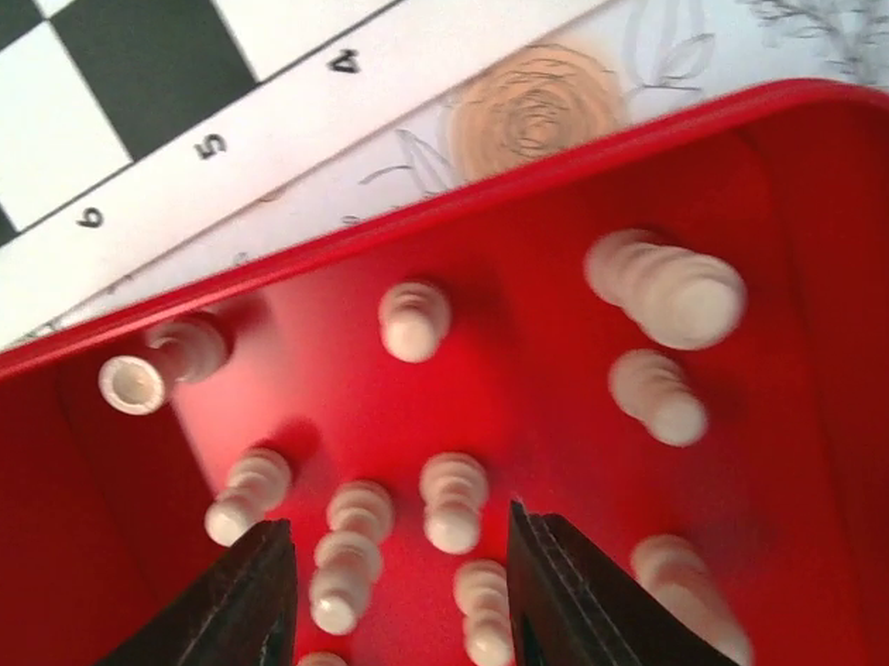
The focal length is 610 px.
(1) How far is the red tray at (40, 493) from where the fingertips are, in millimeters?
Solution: 105 mm
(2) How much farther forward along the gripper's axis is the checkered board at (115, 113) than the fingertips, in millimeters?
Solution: 79 mm
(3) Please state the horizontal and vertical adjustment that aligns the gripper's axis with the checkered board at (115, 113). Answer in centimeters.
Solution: Left by 7.3 cm and up by 5.8 cm
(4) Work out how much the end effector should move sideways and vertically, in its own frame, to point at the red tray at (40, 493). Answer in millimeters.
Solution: Left by 92 mm and down by 27 mm
